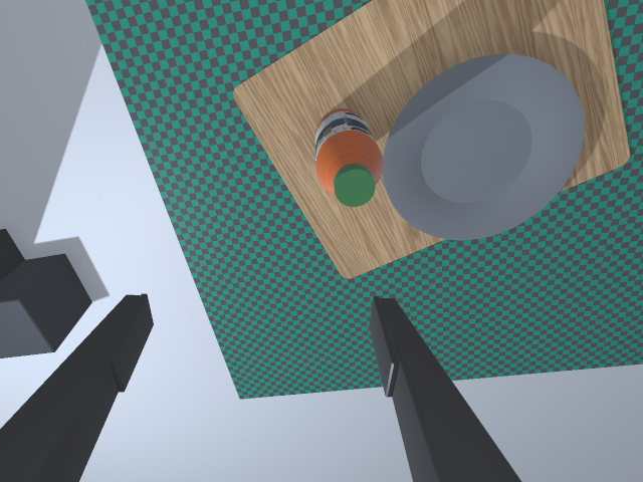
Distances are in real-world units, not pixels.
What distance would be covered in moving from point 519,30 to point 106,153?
1.244 meters

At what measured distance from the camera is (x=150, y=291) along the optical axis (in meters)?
1.532

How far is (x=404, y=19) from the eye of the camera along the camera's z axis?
0.373 m

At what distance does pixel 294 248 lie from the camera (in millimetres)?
495

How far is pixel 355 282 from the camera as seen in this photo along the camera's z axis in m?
0.523

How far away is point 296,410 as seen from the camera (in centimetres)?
190.2

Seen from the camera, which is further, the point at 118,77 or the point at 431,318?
the point at 431,318

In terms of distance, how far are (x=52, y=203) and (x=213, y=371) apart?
0.969 meters

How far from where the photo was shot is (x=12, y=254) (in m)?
1.382

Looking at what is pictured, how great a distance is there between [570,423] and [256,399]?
145.3cm

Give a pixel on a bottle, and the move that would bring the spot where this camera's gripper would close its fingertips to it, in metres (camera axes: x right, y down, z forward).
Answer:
(347, 157), offset (0.039, -0.087, 0.181)

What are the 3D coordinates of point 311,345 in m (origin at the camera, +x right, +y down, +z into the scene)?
(-0.016, 0.153, 0.579)

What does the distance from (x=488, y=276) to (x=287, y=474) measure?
210.3cm

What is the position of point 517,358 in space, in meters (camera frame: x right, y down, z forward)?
(0.276, 0.168, 0.596)

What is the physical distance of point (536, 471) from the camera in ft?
7.052

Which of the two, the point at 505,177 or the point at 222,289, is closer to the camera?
the point at 505,177

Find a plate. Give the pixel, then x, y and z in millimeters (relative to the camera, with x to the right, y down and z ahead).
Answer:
(483,147), at (166, -98, 432)

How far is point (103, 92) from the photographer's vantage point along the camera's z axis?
1152 mm
